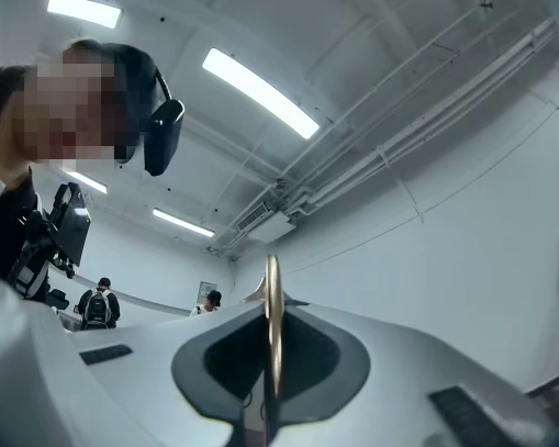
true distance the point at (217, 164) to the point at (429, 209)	2.79 m.
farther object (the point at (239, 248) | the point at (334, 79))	The point at (239, 248).
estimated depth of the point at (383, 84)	1.49 m.
